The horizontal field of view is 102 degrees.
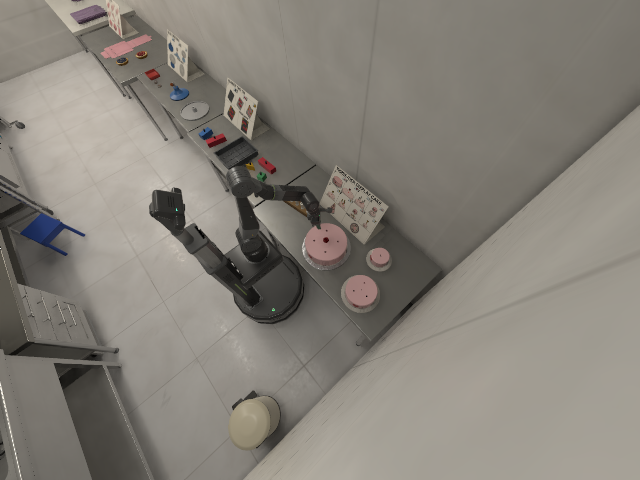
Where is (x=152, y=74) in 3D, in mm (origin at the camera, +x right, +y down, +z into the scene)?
(-1663, -1643, 2578)

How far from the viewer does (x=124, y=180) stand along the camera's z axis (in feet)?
9.672

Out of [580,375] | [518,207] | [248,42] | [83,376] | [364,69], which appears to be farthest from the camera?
[83,376]

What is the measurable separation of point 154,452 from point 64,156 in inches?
136.50

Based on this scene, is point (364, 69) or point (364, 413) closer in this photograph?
point (364, 413)

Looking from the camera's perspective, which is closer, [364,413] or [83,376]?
[364,413]

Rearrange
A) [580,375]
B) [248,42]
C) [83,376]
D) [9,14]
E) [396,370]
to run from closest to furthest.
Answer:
[580,375]
[396,370]
[248,42]
[83,376]
[9,14]

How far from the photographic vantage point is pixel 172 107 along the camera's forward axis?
232.6 cm

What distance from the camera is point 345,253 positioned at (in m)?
1.570

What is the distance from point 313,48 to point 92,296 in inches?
105.55

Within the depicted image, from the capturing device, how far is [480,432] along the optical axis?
0.354 feet

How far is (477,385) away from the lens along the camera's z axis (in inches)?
5.61

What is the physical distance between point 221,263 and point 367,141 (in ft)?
3.202

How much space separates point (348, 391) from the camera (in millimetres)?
703

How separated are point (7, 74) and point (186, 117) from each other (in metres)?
4.274

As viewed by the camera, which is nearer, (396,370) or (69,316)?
(396,370)

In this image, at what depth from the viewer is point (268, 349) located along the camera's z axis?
2.053 metres

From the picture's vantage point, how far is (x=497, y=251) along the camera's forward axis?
1.732 feet

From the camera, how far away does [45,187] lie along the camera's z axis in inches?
116.11

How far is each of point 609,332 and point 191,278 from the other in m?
2.618

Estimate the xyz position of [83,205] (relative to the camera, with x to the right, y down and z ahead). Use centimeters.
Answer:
(-255.5, -37.3, 280.5)

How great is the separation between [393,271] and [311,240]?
51.5cm

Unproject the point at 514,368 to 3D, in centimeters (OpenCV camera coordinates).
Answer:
(9.4, 6.2, 12.6)
